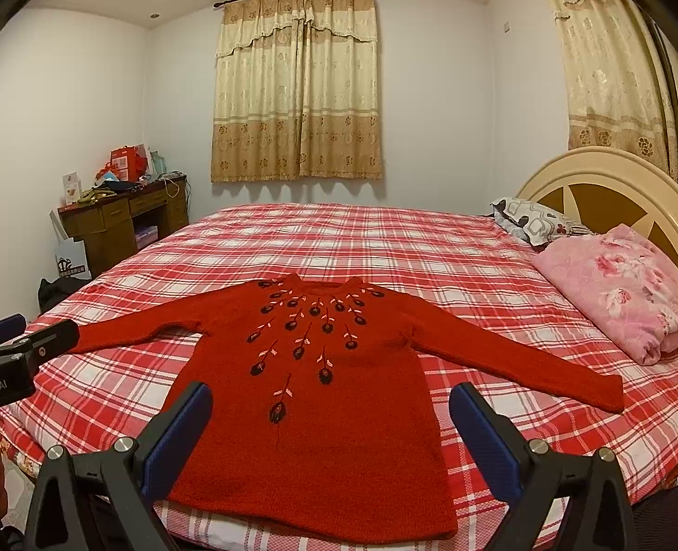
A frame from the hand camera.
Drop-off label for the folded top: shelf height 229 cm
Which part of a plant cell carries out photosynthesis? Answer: The chloroplast
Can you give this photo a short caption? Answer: A long-sleeved garment with a dark leafy pattern lies spread out, ready for the gripper.
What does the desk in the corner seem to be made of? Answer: The desk seems to be made of wood.
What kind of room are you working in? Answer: You are working in a bedroom with plain white walls.
What is the depth value of the neckline @ (322, 286)? [cm] Round it. Answer: 62 centimetres
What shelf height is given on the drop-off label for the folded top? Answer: The label gives a shelf height of 229 cm.
